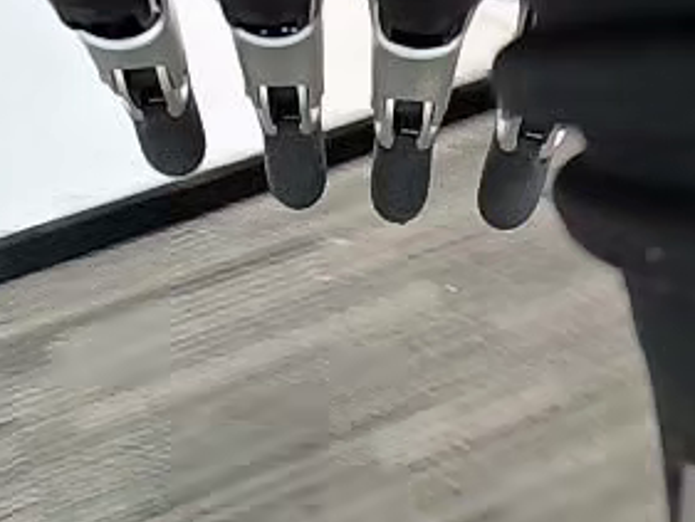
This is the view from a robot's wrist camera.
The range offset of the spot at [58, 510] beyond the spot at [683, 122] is 517 mm.
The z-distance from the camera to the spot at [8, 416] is 602 mm.
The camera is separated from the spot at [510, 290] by 676 mm.
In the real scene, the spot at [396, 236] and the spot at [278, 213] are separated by 106 mm, point to point.
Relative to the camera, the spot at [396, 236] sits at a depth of 691 mm.
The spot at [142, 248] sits 668 mm from the camera.
